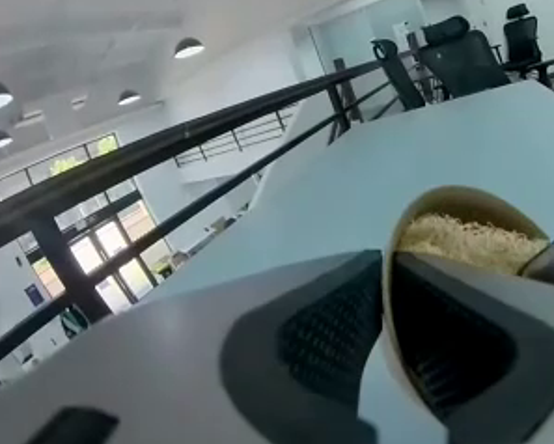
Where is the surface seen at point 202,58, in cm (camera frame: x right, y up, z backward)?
(-192.1, 349.9, -597.3)

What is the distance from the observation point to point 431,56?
50.50 inches

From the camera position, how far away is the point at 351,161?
0.757 m

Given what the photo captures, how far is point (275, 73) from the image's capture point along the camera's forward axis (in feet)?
17.479

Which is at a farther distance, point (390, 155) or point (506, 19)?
point (506, 19)

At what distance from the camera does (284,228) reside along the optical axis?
59.1 centimetres

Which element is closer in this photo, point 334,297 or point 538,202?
point 334,297

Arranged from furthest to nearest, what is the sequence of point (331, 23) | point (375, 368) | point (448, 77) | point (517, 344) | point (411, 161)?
point (331, 23) > point (448, 77) > point (411, 161) > point (375, 368) > point (517, 344)

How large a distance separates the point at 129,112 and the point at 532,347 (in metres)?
8.073

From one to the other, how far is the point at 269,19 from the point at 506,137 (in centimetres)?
569.6

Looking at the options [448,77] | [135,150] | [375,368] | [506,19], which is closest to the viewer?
[375,368]

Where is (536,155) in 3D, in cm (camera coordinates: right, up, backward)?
(41.3, 7.9, -32.4)

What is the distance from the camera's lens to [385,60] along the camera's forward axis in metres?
1.585

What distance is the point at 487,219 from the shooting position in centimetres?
11.7

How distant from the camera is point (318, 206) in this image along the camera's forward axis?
1.997 feet

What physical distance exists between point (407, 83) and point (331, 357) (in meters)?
1.972

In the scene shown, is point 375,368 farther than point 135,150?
No

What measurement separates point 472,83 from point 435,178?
130.4cm

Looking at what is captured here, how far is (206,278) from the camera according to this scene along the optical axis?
54.8 cm

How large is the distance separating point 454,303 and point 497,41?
16.594 ft

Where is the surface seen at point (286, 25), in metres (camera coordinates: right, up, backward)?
(-0.063, 3.629, -4.599)

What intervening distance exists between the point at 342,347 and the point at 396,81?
6.312 ft

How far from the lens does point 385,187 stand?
53.1cm
